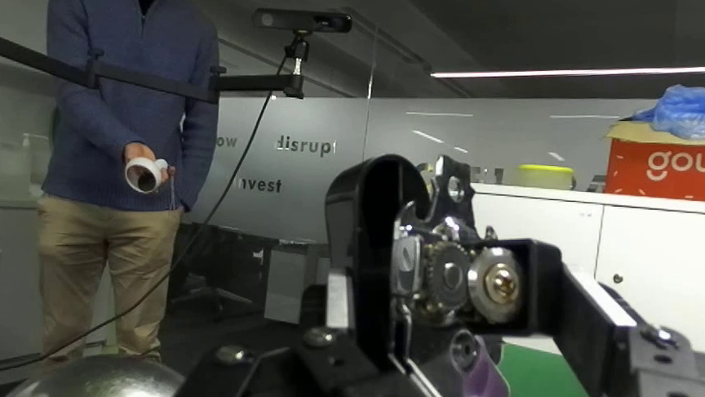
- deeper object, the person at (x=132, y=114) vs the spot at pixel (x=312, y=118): the spot at pixel (x=312, y=118)
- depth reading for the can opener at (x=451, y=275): 0.16 m
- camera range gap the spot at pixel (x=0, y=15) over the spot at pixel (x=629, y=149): 1.36 m
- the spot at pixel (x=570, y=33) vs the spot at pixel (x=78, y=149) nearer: the spot at pixel (x=78, y=149)
